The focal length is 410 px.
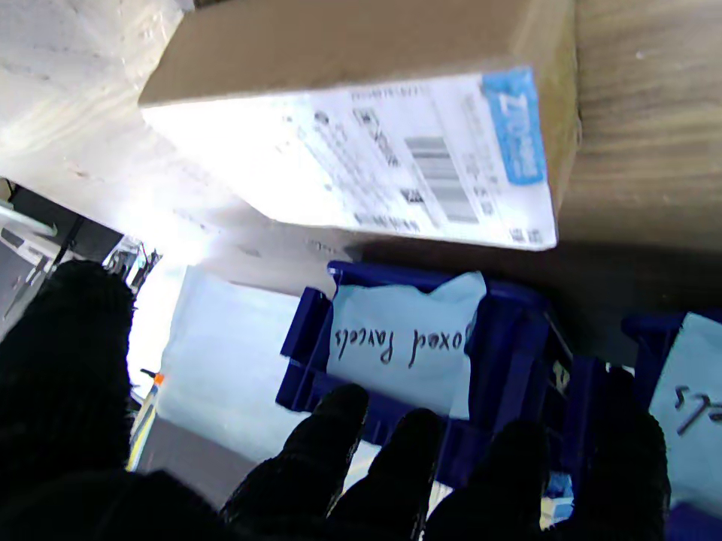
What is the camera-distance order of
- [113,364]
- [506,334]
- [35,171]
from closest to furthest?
[113,364] < [506,334] < [35,171]

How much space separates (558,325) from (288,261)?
330 millimetres

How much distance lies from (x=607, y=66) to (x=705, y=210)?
84mm

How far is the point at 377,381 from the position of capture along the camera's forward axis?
12.50 inches

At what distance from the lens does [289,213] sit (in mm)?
179

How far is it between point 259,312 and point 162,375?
0.341 m

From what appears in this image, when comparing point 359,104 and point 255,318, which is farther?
point 255,318

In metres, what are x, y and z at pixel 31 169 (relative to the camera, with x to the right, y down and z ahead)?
(-0.419, -0.128, 0.536)

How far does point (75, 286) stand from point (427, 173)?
0.088 m

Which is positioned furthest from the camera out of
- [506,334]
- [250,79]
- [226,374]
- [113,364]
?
[226,374]

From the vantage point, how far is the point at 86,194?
1.868 ft

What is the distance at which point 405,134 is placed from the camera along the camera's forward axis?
10.6cm

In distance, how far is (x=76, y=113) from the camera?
30.0 centimetres

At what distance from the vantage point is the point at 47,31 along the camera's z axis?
0.210 metres

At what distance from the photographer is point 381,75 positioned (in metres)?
0.094

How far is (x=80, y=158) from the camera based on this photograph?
0.407 m

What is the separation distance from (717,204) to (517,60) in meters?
0.129

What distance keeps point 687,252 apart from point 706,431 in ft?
0.298

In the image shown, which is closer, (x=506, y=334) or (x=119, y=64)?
(x=119, y=64)

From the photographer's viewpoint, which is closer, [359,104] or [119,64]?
[359,104]

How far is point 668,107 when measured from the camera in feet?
0.396

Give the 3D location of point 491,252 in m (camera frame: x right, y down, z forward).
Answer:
(0.086, -0.012, 0.268)

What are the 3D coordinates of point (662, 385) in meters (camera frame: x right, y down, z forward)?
(0.159, 0.061, 0.208)
